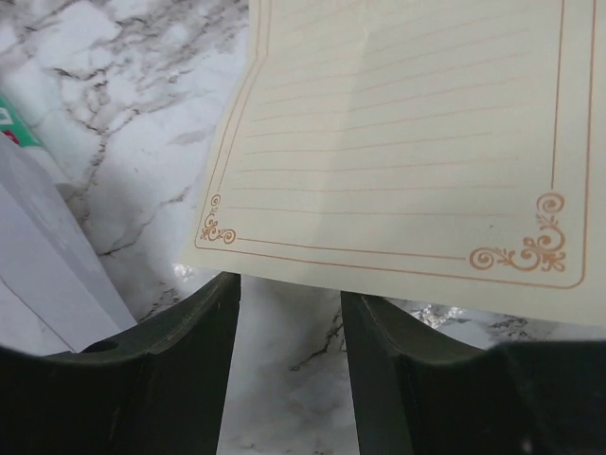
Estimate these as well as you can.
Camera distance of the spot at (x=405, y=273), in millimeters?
111 millimeters.
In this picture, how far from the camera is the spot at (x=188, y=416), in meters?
0.086 meters.
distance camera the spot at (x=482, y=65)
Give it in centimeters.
11.6 centimeters.
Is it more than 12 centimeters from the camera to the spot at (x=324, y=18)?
Yes.
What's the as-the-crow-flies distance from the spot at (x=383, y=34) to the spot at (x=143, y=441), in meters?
0.152 meters.
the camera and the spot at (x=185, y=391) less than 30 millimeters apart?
No.
